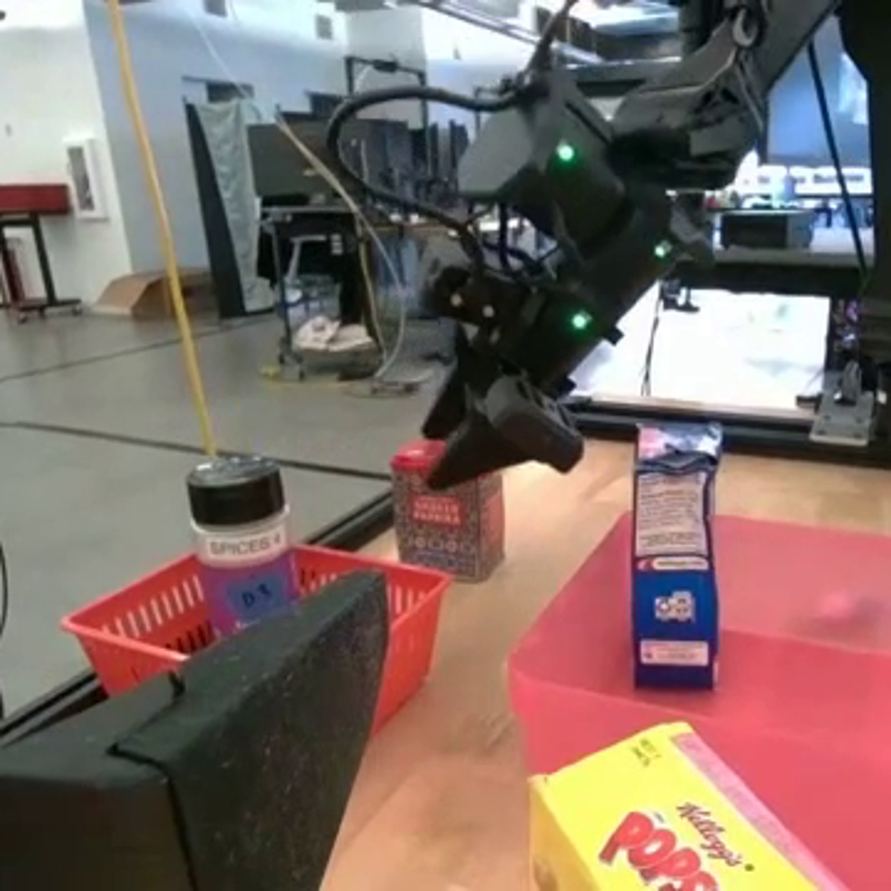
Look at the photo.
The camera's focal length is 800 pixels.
<question>Jaw opening for the dark lid near <236, 483> in inches?</question>
<answer>1.6 inches</answer>
<question>Find which of the yellow carton near <647, 817> and the dark lid near <236, 483> lies farther from the camera.</question>
<answer>the dark lid</answer>
<question>From where this photo was taken, how far away is the small red bin near <142, 610> in inches?</question>
<answer>15.8 inches</answer>
<question>How far is the small red bin near <142, 610> from the yellow carton near <647, 817> in inches?</question>
<answer>13.1 inches</answer>
